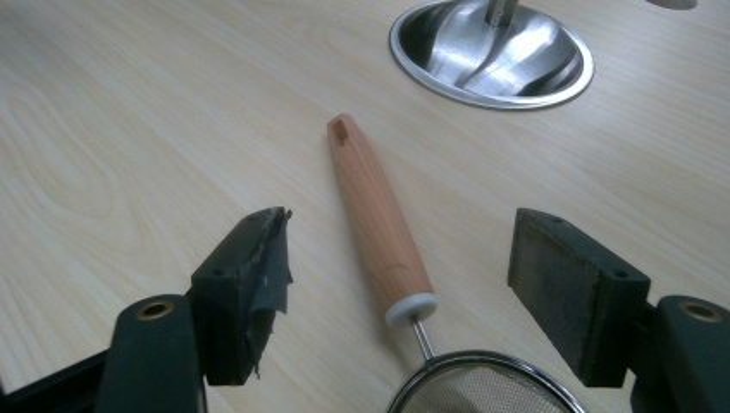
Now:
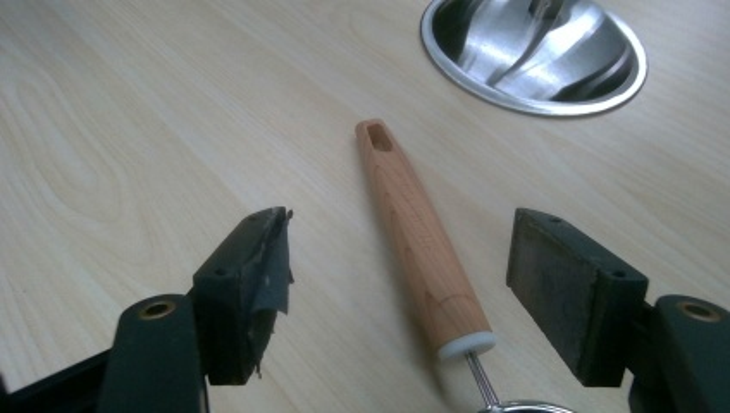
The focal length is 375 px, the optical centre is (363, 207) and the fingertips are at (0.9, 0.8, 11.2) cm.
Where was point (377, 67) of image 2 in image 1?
[351, 74]
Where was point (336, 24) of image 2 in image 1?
[312, 39]
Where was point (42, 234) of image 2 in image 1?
[35, 231]
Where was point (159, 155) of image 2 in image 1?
[148, 157]
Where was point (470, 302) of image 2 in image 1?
[416, 270]
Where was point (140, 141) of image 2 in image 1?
[129, 146]
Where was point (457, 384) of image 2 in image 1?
[411, 352]
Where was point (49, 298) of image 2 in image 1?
[44, 289]
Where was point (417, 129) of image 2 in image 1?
[389, 125]
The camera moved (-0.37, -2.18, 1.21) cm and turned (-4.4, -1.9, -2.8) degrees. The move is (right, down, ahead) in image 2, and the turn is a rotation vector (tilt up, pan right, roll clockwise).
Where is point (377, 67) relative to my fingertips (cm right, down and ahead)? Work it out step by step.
Same point in image 1: (351, 74)
Lens distortion: small
With the camera's turn undone = (351, 74) rotated by (4.4, 1.9, 2.8) degrees = (371, 41)
Shift in y = 41 - 67 = -26 px
Pixels from centre = 41 - 207 = -166 px
Depth = (focal length * move down - pixels from centre * move ahead) / shift = (375 * (-2.18) - (-166) * 1.21) / (-26) = (-817.5 - (-200.86)) / (-26) = -616.64 / (-26) = 23.7 cm
Right of the camera = (x - centre x) * depth / focal length = (377 - 363) * 23.7 / 375 = 0.9 cm
Down from the camera = (y - centre y) * depth / focal length = (67 - 207) * 23.7 / 375 = -8.8 cm
From the fingertips = (right, down, depth) - fingertips = (0.9, -8.8, 23.7) - (0.9, 0.8, 11.2) = (0.0, -9.6, 12.5) cm
Between the fingers? no
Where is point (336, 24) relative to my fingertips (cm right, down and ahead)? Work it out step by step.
Same point in image 1: (312, 39)
Lens distortion: small
With the camera's turn undone = (312, 39) rotated by (4.4, 1.9, 2.8) degrees = (332, 2)
Shift in y = 2 - 24 = -22 px
Pixels from centre = 2 - 207 = -205 px
Depth = (focal length * move down - pixels from centre * move ahead) / shift = (375 * (-2.18) - (-205) * 1.21) / (-22) = (-817.5 - (-248.05)) / (-22) = -569.45 / (-22) = 25.9 cm
Right of the camera = (x - centre x) * depth / focal length = (336 - 363) * 25.9 / 375 = -1.9 cm
Down from the camera = (y - centre y) * depth / focal length = (24 - 207) * 25.9 / 375 = -12.6 cm
From the fingertips = (right, down, depth) - fingertips = (-1.9, -12.6, 25.9) - (0.9, 0.8, 11.2) = (-2.8, -13.4, 14.7) cm
Between the fingers? no
